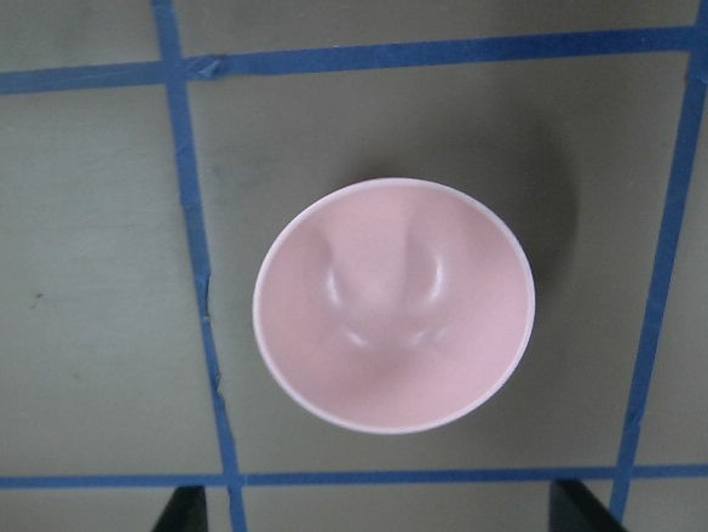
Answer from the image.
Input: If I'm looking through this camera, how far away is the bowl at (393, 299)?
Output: Roughly 11.6 inches.
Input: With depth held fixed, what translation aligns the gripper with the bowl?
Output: Move the gripper 0.7 inches right and 1.6 inches up.
